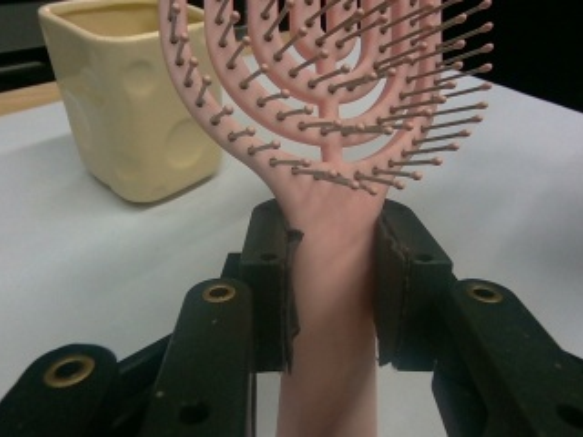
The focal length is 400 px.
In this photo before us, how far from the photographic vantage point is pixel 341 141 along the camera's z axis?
0.279 ft

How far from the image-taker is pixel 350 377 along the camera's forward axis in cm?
8.8

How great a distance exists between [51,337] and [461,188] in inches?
11.64

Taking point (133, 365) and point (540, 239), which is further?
point (540, 239)

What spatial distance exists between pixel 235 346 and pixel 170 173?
216 millimetres

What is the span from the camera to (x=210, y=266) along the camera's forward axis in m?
0.232

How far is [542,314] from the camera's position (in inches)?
8.94

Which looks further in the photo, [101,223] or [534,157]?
[534,157]

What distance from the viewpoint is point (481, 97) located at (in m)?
0.469

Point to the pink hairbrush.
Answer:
(334, 101)

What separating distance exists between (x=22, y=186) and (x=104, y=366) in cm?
26.9

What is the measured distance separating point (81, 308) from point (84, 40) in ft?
0.446

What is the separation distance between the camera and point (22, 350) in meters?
0.183

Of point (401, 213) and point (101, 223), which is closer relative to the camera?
point (401, 213)

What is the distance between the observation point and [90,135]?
0.247m

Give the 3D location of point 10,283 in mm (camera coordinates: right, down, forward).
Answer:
(-151, 35, 210)

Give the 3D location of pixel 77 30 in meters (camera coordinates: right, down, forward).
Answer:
(-0.109, -0.096, 0.200)

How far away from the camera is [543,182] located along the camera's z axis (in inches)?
13.23
